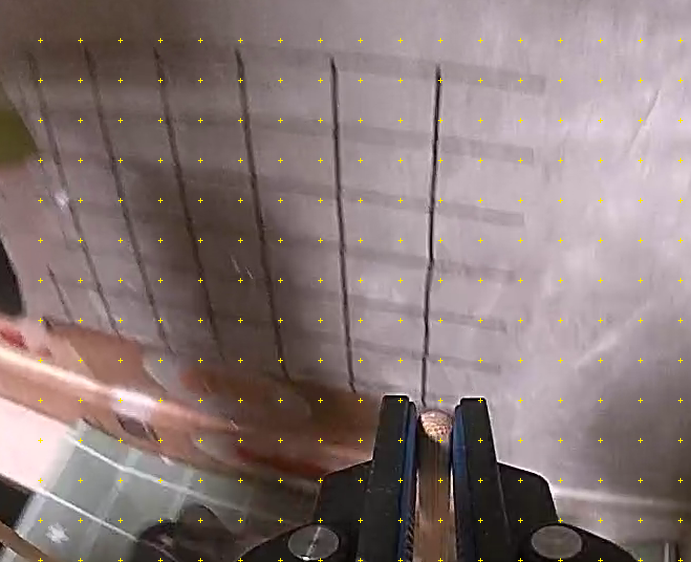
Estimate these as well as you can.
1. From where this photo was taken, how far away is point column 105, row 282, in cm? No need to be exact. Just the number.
37
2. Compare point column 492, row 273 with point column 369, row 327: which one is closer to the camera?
point column 492, row 273
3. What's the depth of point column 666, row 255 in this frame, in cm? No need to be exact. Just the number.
24
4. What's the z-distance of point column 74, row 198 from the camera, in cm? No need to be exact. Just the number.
33
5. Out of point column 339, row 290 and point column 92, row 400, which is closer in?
point column 339, row 290
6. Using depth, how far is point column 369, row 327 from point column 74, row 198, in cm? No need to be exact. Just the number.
18
